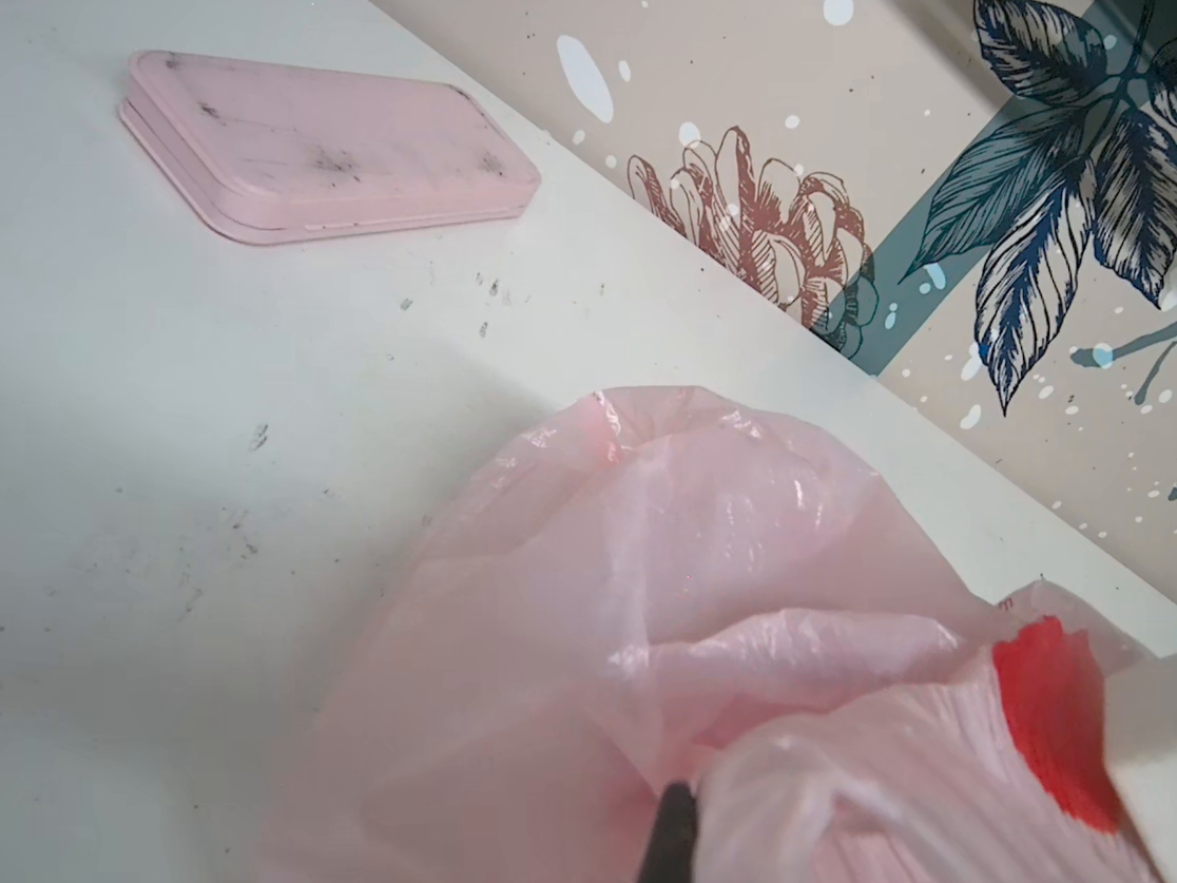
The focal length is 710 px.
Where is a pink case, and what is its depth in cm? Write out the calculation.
Location: (295, 154)
Edge pixels: (138, 139), (537, 185)
Size in the image = sqrt((537 - 138)^2 + (185 - 139)^2) = 402 px
True size ≈ 19.6 cm
Distance = focal length * true size / size in the image = 710 * 19.6 / 402 = 34.6 cm
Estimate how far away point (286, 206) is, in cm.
30.4
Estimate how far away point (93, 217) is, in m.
0.273
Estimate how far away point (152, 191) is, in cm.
29.7
